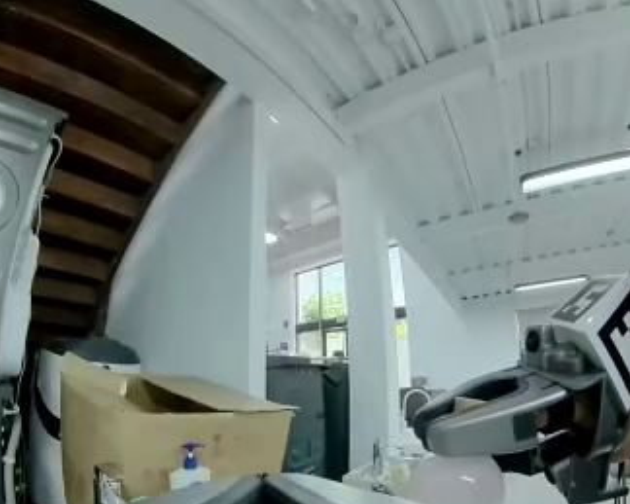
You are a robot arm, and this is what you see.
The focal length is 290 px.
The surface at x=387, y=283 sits 1.9 metres from the camera.
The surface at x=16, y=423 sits 0.4 metres from the camera.
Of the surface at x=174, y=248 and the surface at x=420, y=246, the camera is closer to the surface at x=174, y=248.
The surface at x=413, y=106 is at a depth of 1.9 metres.
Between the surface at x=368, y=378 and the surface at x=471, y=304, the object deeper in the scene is the surface at x=471, y=304.
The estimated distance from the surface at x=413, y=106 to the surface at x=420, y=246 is 2.3 metres.
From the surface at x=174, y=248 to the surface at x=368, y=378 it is 1.4 metres.
